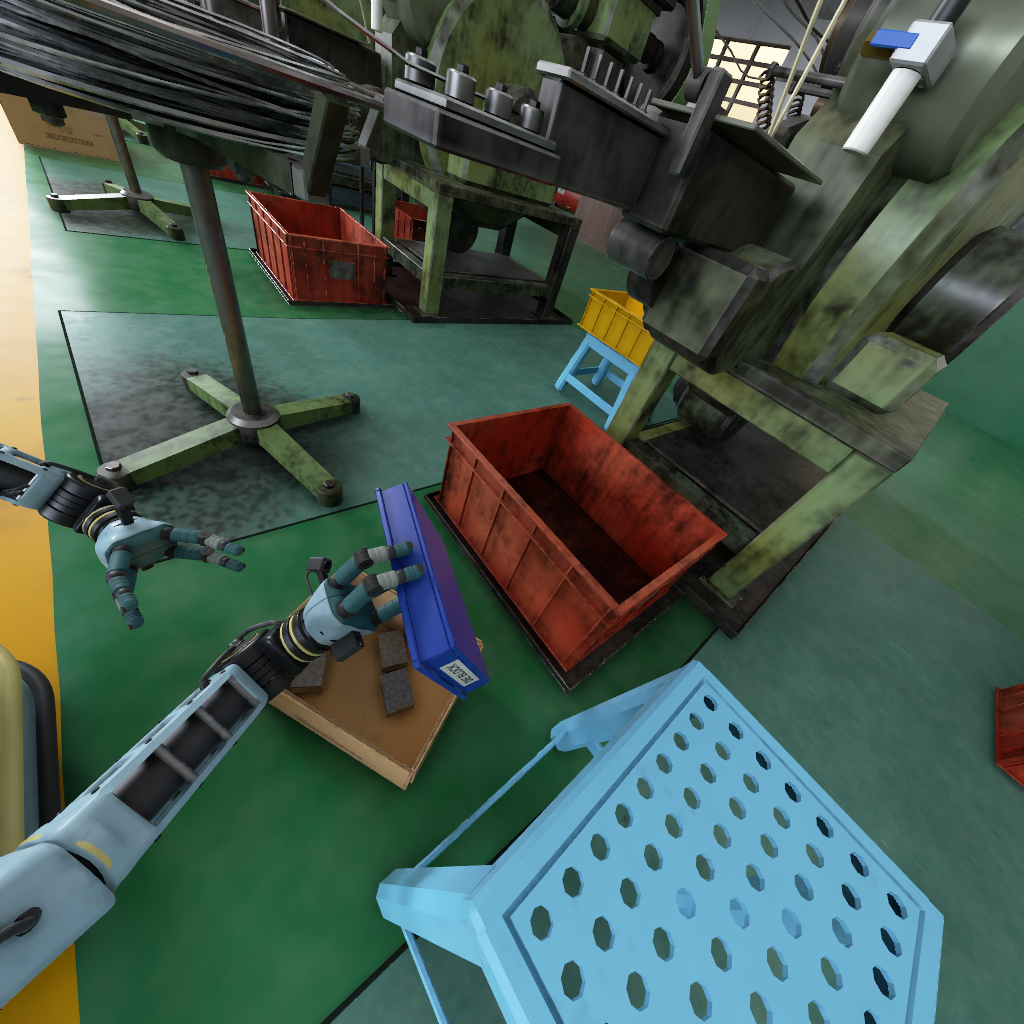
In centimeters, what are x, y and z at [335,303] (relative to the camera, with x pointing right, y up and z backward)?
(-82.7, 97.7, -174.3)

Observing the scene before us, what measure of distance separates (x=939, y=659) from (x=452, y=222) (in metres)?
2.857

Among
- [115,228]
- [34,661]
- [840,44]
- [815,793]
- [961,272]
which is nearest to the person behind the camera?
[815,793]

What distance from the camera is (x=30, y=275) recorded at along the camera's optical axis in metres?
1.281

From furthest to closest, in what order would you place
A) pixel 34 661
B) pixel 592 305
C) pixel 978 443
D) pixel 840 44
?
1. pixel 978 443
2. pixel 592 305
3. pixel 840 44
4. pixel 34 661

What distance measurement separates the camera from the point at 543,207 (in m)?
2.006

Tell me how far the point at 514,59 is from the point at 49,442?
2278 millimetres

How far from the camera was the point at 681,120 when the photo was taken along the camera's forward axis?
1.734 feet

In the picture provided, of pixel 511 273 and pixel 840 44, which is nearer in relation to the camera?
pixel 840 44

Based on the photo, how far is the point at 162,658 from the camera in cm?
64.3

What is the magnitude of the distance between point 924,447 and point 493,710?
4.023 m

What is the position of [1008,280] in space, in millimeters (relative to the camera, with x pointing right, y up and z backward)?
(1052, 491, -788)

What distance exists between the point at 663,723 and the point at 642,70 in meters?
3.149

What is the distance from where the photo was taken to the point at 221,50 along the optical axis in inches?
13.90

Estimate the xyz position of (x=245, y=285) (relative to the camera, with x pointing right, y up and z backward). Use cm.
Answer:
(-119.2, 101.3, -166.2)

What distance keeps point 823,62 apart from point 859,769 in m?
1.504

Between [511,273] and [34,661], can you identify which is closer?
[34,661]

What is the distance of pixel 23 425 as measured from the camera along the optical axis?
0.878 metres

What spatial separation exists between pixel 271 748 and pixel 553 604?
54.8 cm

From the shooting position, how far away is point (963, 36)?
540 millimetres

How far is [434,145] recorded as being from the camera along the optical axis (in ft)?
1.256

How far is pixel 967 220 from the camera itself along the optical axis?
70.5cm

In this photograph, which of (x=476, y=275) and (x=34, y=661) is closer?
(x=34, y=661)
